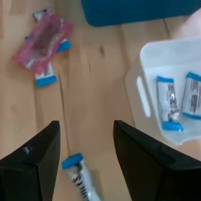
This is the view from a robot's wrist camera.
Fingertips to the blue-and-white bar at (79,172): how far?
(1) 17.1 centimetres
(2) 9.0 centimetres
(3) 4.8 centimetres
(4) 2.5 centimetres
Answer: (1) 17.1 centimetres
